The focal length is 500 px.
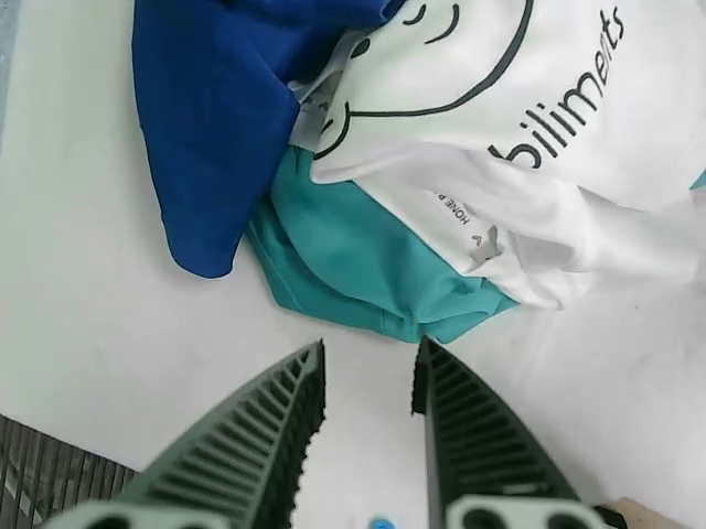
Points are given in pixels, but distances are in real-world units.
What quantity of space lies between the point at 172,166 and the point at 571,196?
0.175m

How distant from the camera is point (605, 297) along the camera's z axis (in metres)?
0.249

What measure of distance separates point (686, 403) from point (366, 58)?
0.224 metres

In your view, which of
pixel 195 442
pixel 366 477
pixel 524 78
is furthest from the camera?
pixel 366 477

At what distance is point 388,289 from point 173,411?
0.169m

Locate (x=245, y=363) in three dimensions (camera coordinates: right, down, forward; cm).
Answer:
(-6.5, 5.9, 29.9)

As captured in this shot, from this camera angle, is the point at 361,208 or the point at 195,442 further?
the point at 361,208

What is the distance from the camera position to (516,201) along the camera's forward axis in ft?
0.591

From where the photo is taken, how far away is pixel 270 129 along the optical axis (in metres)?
0.223

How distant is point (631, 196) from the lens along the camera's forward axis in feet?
0.673

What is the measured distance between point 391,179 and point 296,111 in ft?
0.176

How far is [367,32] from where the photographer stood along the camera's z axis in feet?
0.655

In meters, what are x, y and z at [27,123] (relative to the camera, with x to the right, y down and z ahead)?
(-0.210, -0.090, 0.320)

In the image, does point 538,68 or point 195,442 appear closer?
point 195,442

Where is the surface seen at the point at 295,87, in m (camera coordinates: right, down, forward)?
(-0.028, -0.085, 0.240)

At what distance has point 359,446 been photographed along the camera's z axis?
28.8cm

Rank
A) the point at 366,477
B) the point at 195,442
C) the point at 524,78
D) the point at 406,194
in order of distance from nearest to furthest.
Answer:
1. the point at 195,442
2. the point at 524,78
3. the point at 406,194
4. the point at 366,477

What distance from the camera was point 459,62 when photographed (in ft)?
0.587

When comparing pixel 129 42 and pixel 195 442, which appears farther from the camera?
pixel 129 42

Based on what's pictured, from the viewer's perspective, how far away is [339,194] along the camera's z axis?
0.776 feet

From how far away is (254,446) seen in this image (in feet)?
0.291

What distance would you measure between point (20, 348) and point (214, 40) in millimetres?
253

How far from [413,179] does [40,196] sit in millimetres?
259
